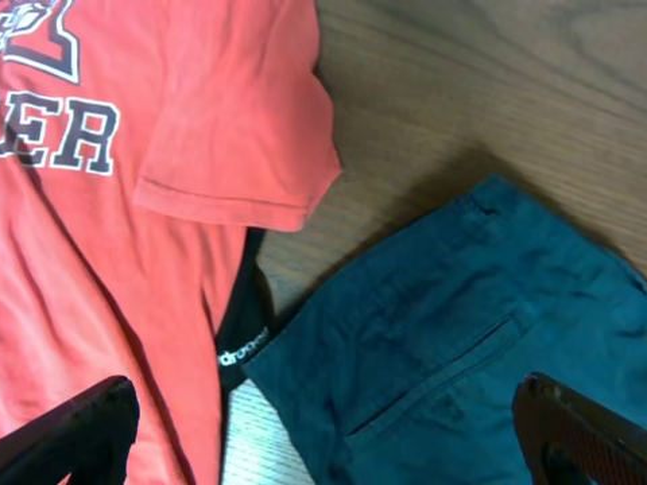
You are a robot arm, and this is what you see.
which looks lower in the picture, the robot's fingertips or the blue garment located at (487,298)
the robot's fingertips
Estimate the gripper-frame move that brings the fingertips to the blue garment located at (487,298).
right by 105 mm; down by 86 mm; forward by 170 mm
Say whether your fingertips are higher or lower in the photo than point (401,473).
higher
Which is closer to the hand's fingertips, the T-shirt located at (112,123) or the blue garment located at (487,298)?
the blue garment
